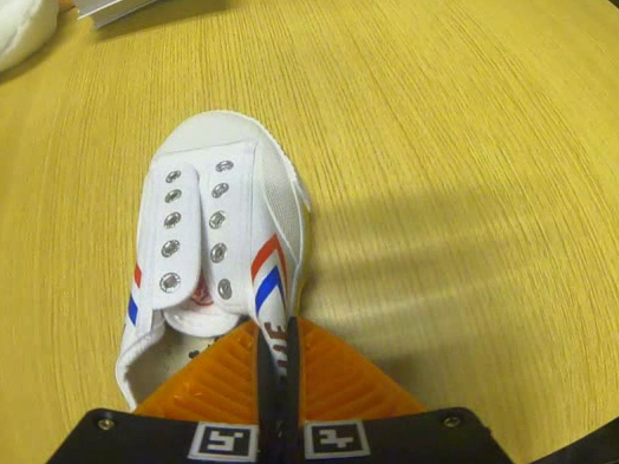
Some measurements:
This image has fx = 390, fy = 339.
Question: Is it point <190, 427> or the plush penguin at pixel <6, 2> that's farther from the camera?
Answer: The plush penguin at pixel <6, 2> is deeper.

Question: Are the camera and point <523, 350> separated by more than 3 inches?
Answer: yes

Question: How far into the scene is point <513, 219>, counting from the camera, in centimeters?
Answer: It's about 22.4 centimeters away.

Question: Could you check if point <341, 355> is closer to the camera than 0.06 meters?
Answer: no

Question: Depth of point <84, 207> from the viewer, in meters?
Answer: It's 0.260 meters away.

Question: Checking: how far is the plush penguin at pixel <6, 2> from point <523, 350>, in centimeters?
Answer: Somewhere around 59.1 centimeters.

